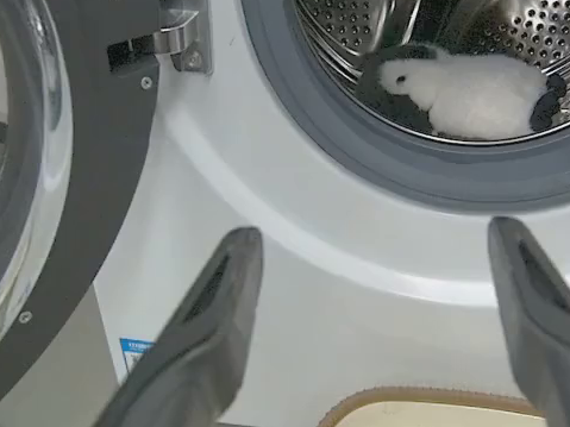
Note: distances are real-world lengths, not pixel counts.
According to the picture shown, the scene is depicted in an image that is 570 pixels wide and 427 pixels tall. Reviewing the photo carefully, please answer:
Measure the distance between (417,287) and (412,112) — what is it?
198 mm

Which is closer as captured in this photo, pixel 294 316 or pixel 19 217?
pixel 19 217

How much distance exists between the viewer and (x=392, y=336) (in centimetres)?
49.6

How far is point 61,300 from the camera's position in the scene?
378 mm

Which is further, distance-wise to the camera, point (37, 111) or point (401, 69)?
point (401, 69)

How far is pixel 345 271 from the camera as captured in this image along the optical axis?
0.471m

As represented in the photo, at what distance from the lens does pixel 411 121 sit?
22.97 inches

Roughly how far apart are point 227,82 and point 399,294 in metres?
0.213

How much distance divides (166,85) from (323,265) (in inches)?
7.14

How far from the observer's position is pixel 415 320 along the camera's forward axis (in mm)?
480

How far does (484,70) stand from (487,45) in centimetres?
17.0

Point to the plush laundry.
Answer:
(464,95)

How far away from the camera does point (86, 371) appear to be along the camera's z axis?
70.8cm

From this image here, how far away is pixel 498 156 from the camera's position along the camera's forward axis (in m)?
0.460

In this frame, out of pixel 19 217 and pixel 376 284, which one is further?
pixel 376 284

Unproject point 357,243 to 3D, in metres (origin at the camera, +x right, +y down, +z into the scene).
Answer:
(0.058, 0.024, 0.470)

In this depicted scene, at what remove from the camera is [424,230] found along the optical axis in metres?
0.453

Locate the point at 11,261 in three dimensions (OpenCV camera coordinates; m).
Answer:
(-0.113, 0.020, 0.260)
